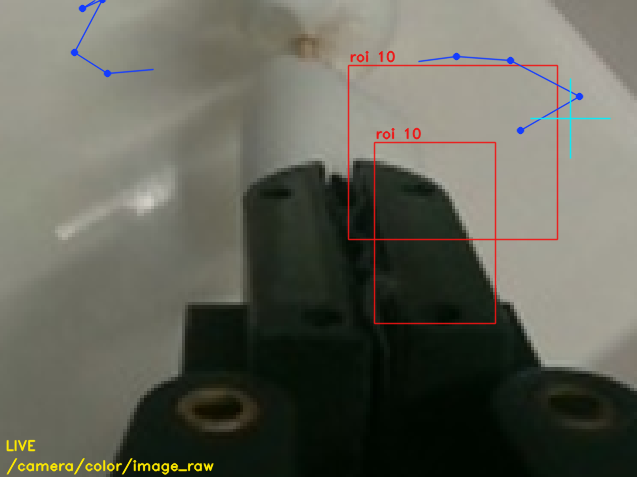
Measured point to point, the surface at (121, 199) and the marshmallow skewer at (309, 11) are 4.1 cm apart.
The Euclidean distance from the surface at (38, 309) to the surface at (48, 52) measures 4.4 cm.
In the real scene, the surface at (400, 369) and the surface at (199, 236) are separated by 7.5 cm, point to point.
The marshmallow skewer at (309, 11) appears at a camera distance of 13.1 cm.
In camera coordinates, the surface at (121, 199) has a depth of 14.8 cm.
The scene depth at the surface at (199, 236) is 14.9 cm.
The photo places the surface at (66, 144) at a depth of 15.0 cm.
